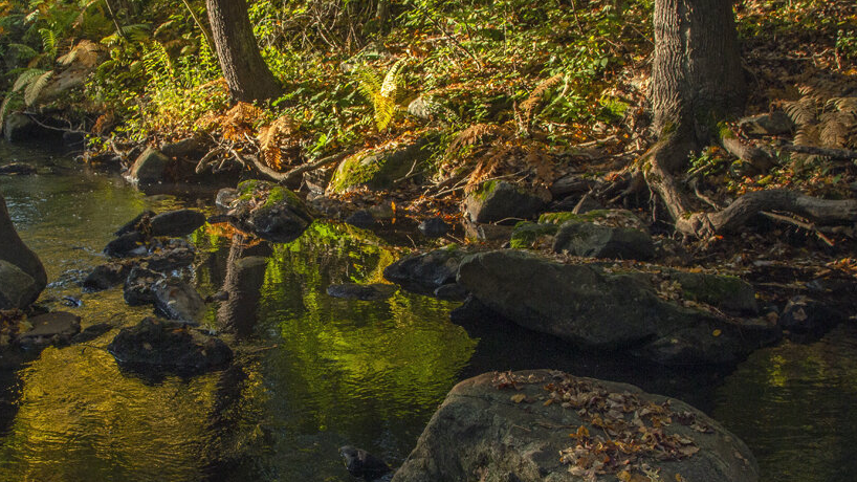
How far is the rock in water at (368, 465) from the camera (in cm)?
491.8
